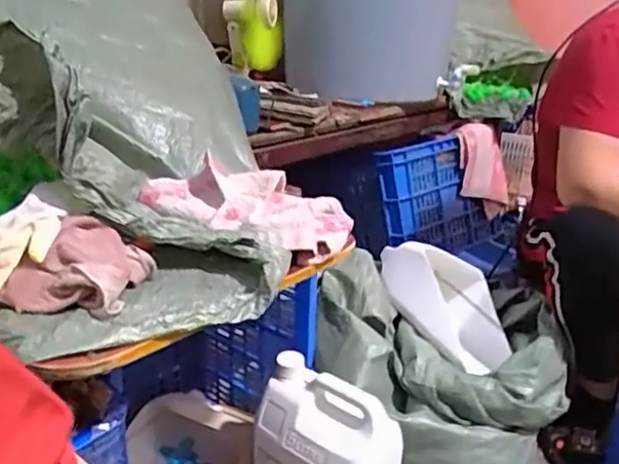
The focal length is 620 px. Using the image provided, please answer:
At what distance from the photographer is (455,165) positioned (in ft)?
5.08

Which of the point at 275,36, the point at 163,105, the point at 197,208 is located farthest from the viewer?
the point at 275,36

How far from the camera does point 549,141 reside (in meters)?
1.13

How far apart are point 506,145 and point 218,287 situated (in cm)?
181.5

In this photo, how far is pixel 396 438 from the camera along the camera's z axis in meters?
0.83

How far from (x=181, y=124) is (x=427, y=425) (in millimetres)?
561

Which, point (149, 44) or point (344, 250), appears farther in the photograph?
point (149, 44)

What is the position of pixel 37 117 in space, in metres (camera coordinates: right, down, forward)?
(-0.301, -0.127, 0.683)

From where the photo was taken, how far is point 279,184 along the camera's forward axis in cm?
84.6

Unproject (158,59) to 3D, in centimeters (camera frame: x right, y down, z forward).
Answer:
(-23.5, -27.0, 96.3)

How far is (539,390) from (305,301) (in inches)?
14.89

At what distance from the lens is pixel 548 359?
3.177ft

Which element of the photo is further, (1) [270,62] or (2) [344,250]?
(1) [270,62]

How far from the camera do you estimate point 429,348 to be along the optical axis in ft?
3.19

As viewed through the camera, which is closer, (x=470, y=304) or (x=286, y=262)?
(x=286, y=262)

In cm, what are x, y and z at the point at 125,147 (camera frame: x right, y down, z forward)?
(-23.9, -11.0, 80.4)

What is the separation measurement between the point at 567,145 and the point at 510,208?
0.92m

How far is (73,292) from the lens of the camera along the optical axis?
0.61 metres

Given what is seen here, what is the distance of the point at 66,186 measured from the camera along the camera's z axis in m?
0.69

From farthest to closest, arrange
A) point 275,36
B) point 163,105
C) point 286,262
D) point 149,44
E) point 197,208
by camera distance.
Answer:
1. point 275,36
2. point 149,44
3. point 163,105
4. point 197,208
5. point 286,262

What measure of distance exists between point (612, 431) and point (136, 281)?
0.92 m

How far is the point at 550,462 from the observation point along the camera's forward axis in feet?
3.92

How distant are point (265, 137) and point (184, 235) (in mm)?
541
